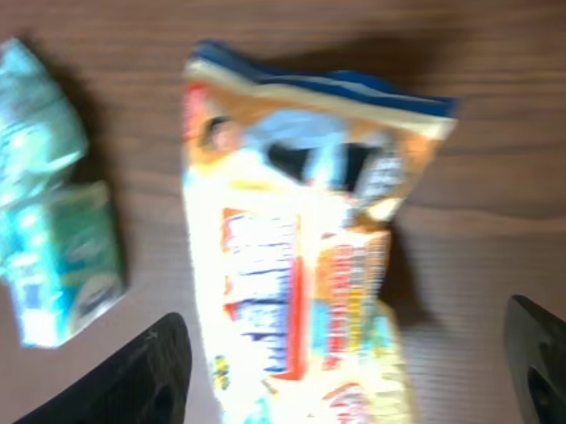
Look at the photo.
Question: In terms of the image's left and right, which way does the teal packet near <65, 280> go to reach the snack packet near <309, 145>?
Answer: Right.

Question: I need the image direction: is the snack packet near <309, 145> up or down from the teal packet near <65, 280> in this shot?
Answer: Up.

